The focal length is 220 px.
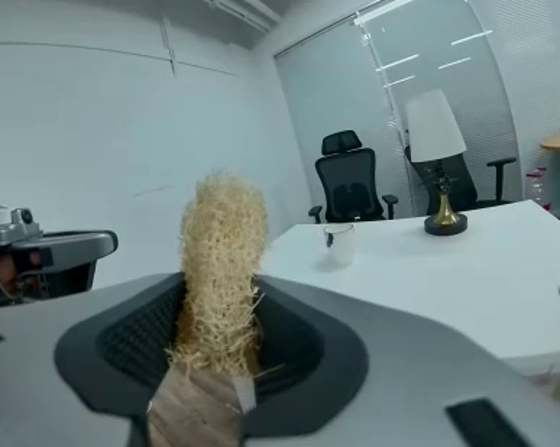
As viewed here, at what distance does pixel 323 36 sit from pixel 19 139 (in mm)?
2884

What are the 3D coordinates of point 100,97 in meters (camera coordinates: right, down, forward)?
(-1.149, -0.790, 0.946)

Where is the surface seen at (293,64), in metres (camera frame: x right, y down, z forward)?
(0.251, -1.840, 2.197)

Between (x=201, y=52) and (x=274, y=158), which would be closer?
(x=201, y=52)

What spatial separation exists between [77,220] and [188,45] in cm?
185.1

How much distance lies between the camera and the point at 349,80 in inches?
79.30

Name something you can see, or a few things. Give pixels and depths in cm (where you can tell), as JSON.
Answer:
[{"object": "cup", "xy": [339, 242], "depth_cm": 58.7}, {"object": "scrubber", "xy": [222, 271]}]

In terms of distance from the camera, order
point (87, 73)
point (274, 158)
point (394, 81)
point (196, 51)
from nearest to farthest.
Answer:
point (87, 73), point (196, 51), point (394, 81), point (274, 158)

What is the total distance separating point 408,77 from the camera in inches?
68.61

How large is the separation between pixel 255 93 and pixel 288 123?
0.546 m

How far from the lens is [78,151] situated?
0.889m

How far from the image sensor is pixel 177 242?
1484mm

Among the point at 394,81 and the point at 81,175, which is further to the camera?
the point at 394,81

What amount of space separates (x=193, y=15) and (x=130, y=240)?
2369 mm

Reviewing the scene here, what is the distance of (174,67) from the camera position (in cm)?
139.3

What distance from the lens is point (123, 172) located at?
1.137 meters

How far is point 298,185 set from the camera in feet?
8.796

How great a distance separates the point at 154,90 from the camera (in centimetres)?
126.5
